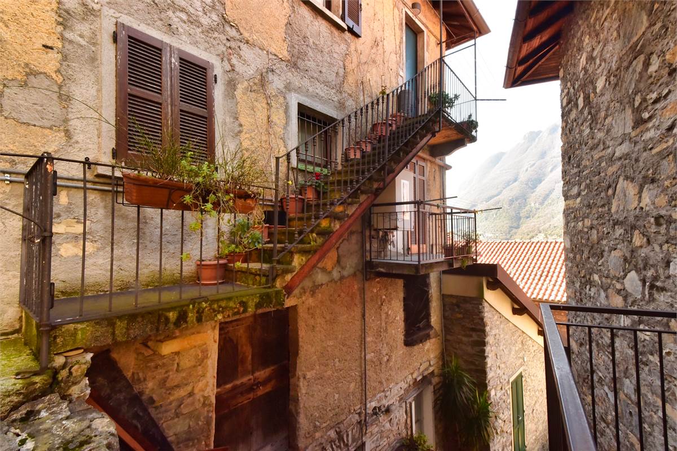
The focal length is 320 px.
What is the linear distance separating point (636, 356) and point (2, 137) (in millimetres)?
4686

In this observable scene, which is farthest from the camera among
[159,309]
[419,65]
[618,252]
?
[419,65]

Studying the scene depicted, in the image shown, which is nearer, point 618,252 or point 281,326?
point 618,252

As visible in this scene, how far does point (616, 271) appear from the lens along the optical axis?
298 cm

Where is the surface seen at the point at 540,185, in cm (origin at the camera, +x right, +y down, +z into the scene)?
(4017, -790, 6288)

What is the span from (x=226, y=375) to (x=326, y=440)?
200 cm

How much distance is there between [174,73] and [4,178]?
5.95 ft

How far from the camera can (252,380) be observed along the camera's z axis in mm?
4090

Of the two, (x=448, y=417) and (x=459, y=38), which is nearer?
(x=448, y=417)

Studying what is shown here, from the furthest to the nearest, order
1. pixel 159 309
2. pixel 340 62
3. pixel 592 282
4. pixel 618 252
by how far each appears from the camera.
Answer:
pixel 340 62 > pixel 592 282 > pixel 618 252 > pixel 159 309

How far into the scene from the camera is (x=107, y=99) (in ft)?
9.72

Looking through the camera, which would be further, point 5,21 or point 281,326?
point 281,326

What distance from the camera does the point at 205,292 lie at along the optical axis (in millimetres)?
2848

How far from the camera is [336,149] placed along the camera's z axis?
561 cm

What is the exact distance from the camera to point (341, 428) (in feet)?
16.1

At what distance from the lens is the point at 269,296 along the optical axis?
2.97 m

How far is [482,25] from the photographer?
862 cm

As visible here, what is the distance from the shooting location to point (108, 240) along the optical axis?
2.92 meters

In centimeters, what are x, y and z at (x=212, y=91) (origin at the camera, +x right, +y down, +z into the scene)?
(-148, -158, 374)

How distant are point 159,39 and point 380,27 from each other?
5.04 meters

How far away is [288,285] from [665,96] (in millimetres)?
3348

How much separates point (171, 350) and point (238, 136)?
252 cm

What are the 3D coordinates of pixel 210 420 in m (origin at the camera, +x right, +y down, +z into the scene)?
(-1.34, 2.05, 3.32)
